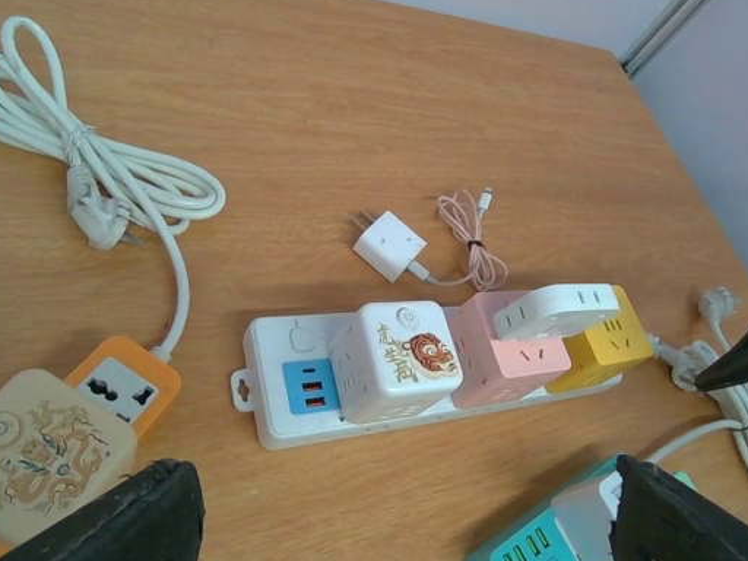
Question: Which image half, right or left, should the arm drop a lid in so it is on the other side from the white wall adapter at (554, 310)?
Answer: Left

Question: If this photo were flipped left-to-right, would the white power strip appear to the left or right of the white wall adapter?
Answer: Right

